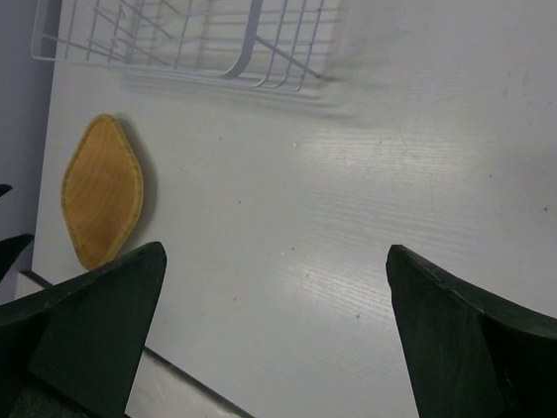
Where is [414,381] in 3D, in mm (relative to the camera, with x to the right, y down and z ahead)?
(41, 52, 115)

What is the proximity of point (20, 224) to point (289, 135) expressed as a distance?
0.661 meters

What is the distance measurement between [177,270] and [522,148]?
385 millimetres

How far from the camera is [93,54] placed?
64.0cm

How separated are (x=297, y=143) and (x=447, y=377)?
30.4 centimetres

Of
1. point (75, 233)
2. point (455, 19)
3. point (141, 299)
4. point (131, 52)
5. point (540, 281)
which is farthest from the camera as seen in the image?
point (75, 233)

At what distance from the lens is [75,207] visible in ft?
2.045

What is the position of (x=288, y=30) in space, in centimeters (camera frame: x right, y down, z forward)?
(1.0, -17.9, 38.5)

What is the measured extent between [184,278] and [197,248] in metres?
0.044

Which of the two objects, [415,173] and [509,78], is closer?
[509,78]

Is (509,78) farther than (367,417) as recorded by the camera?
No

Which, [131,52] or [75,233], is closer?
[131,52]

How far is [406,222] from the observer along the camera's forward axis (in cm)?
30.6

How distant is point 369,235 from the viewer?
0.326m

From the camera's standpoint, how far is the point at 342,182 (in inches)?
13.52

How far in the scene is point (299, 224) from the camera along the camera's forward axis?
14.59 inches

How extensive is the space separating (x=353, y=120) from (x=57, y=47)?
0.664 metres

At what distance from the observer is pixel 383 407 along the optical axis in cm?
31.2

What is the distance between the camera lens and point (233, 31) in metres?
0.436

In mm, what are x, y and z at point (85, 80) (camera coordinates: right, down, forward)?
(-325, -217, 657)

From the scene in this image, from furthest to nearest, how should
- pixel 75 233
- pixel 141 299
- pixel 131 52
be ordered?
pixel 75 233 > pixel 131 52 > pixel 141 299

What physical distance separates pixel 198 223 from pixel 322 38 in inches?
9.63

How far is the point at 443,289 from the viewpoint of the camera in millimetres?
94
